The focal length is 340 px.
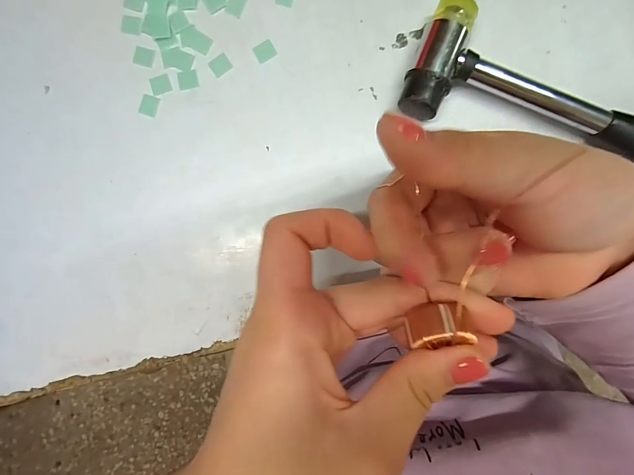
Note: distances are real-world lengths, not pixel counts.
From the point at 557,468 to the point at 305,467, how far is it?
0.131 metres

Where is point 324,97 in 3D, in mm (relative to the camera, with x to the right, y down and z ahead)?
(4, -82, 199)

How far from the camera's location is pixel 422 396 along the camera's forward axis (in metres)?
0.115

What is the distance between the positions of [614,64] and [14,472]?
1495 millimetres

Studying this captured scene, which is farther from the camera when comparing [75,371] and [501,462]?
[75,371]

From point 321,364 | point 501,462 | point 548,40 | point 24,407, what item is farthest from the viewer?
point 24,407

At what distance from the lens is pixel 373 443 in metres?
0.105

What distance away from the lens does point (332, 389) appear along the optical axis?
110 millimetres

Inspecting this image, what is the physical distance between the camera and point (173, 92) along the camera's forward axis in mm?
202

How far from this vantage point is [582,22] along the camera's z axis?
19.1 cm

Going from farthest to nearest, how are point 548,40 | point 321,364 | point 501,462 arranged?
point 548,40 > point 501,462 > point 321,364

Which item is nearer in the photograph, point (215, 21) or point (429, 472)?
point (429, 472)

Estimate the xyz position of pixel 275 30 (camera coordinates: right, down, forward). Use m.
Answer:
(-0.024, -0.122, 0.199)

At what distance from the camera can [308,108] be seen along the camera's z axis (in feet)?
0.651

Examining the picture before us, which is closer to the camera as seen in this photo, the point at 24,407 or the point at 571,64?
the point at 571,64

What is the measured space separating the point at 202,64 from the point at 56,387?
0.709 ft

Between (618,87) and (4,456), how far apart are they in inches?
57.97

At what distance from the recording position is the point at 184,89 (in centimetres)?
20.1

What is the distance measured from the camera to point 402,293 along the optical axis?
129 mm

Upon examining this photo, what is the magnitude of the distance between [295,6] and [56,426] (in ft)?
4.093

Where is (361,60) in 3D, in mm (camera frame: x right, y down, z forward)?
(26, -103, 198)

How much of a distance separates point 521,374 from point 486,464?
124 mm

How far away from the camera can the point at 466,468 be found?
16.4 centimetres
